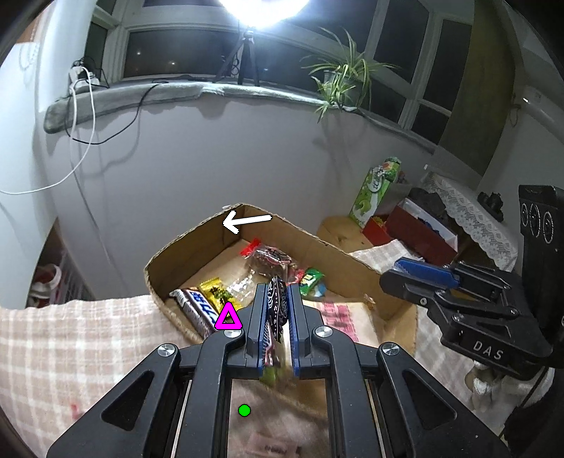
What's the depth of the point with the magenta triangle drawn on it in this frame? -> Around 0.207 meters.
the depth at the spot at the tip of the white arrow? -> Roughly 0.265 meters.
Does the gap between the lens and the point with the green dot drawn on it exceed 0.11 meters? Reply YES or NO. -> YES
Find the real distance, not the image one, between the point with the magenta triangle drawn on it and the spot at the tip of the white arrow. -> It's about 0.113 meters.
